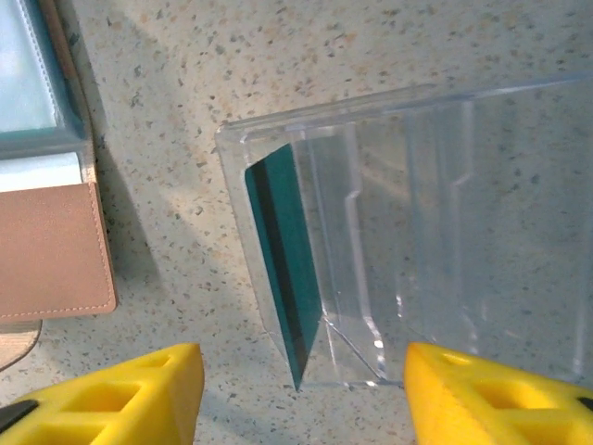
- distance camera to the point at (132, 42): 5.7 inches
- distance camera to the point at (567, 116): 6.2 inches
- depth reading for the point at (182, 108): 6.1 inches
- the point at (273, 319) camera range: 7.5 inches
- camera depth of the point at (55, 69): 5.5 inches
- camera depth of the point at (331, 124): 6.2 inches
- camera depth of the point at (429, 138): 6.3 inches
